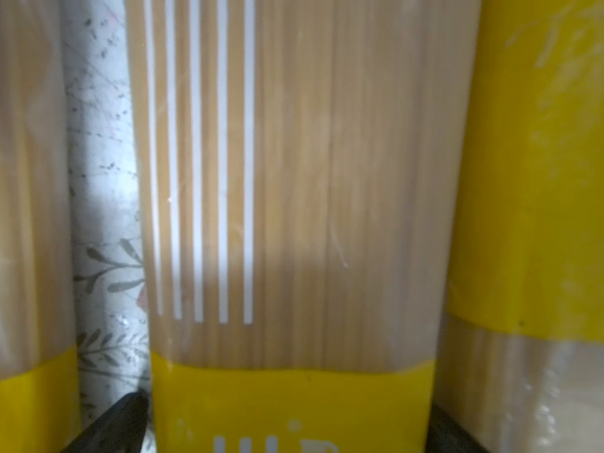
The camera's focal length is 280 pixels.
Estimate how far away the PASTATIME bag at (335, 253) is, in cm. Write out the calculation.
True span: about 7.3 cm
Edge pixels: (144, 253), (447, 253)
Span in pixels = 447 - 144 = 303 px
Depth = focal length * true span / span in pixels = 280 * 7.3 / 303 = 6.7 cm
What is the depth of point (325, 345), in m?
0.065
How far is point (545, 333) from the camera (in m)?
0.068
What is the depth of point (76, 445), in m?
0.069
